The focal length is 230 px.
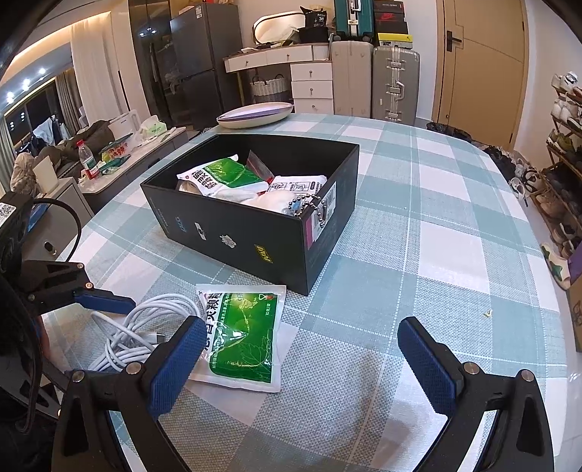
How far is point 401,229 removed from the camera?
0.214 m

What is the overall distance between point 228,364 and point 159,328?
7.7 cm

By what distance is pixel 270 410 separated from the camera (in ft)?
0.367

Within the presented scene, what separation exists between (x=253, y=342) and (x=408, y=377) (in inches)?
4.13

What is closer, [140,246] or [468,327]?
[468,327]

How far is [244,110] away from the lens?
0.589m

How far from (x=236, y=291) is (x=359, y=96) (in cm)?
183.8

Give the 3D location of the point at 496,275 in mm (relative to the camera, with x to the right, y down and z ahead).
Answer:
(198, 34, 157)

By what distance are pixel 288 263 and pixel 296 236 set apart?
0.029 meters

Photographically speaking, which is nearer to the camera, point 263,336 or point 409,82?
point 263,336

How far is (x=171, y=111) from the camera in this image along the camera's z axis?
2347mm

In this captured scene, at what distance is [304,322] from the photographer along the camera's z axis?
0.156 metres

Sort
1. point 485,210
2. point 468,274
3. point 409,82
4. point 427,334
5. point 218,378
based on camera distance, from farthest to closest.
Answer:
point 409,82, point 485,210, point 468,274, point 218,378, point 427,334

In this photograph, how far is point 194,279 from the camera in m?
0.194

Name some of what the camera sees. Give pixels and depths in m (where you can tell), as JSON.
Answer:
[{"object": "round table", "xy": [443, 257], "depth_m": 0.182}, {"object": "cable", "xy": [136, 335]}, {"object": "sachet", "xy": [246, 333], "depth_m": 0.142}, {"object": "black open box", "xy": [253, 223], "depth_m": 0.142}]

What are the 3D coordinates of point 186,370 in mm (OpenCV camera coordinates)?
(-48, 59, 84)

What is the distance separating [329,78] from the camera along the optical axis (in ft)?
4.948

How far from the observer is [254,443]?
9.6cm
